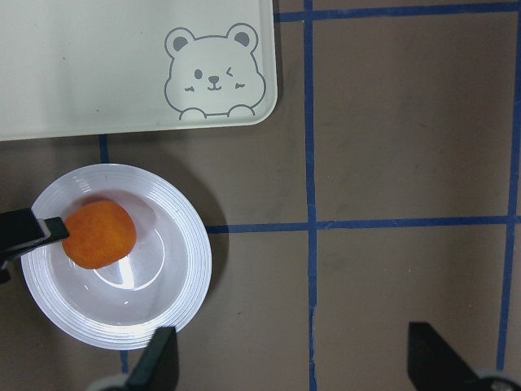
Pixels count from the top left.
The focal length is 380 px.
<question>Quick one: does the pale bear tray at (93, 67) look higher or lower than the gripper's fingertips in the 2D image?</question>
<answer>Higher.</answer>
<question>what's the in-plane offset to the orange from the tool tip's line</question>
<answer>7.2 inches to the left and 0.0 inches up.</answer>
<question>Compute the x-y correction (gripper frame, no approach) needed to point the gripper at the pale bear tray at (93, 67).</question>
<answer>8.1 inches to the left and 7.0 inches up.</answer>
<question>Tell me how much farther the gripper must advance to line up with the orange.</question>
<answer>9.5 inches.</answer>
